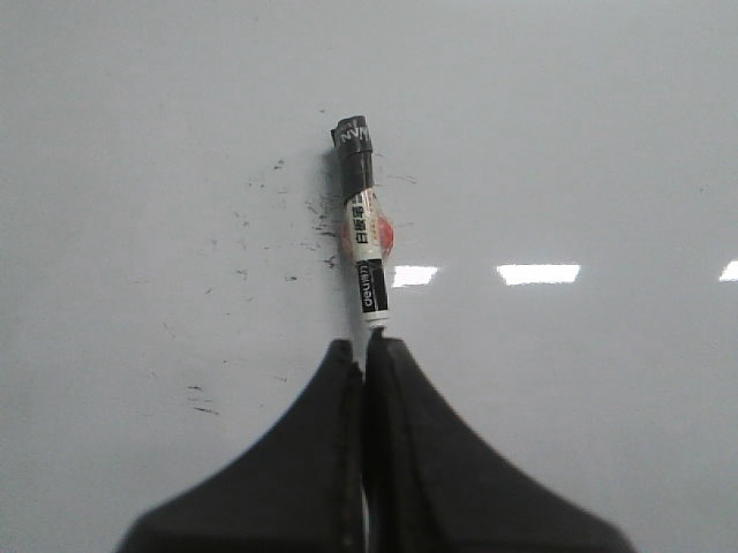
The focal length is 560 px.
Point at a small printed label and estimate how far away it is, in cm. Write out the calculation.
Pixel: (370, 270)
Edge pixels: (368, 259), (375, 309)
Size in the image = sqrt((375 - 368)**2 + (309 - 259)**2) = 50 px
True size ~ 2.7 cm
Depth = focal length * true size / size in the image = 560 * 2.7 / 50 = 30.2 cm
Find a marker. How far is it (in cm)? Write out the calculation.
Pixel: (367, 235)
Edge pixels: (339, 121), (388, 318)
Size in the image = sqrt((388 - 339)**2 + (318 - 121)**2) = 203 px
True size ~ 11.0 cm
Depth = focal length * true size / size in the image = 560 * 11.0 / 203 = 30.3 cm
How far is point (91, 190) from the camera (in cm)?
32.9
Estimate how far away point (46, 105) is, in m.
0.34
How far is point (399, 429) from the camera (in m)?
0.09
